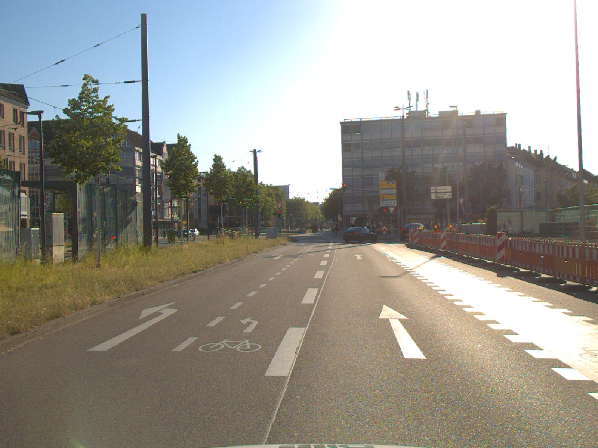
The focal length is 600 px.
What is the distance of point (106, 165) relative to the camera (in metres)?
17.9

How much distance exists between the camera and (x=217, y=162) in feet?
126

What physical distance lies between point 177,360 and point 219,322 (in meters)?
2.79

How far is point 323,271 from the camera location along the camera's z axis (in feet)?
67.7

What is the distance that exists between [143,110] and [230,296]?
13.7 meters

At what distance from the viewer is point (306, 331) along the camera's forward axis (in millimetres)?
8890

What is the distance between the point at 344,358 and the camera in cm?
705

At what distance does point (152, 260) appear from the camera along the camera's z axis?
21491 mm

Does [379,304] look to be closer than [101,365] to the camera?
No

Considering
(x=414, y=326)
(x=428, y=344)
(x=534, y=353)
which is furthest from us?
(x=414, y=326)

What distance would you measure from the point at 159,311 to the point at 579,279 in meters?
10.6

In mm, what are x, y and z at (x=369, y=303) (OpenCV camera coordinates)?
(1415, 1520, 12069)

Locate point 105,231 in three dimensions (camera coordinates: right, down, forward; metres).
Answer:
(-7.23, 0.26, 22.50)

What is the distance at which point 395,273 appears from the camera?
1967 cm

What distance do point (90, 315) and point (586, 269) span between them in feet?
38.1

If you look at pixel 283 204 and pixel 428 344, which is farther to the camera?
pixel 283 204

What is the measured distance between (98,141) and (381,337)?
42.3 feet

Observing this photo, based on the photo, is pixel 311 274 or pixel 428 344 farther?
pixel 311 274

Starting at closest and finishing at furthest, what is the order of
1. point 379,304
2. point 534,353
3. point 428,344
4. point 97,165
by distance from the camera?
point 534,353
point 428,344
point 379,304
point 97,165

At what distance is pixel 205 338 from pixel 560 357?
15.0 feet

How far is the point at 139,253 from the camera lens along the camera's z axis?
75.1 feet

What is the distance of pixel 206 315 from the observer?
10515mm

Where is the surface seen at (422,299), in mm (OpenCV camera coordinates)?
(2653, 1543, 13030)
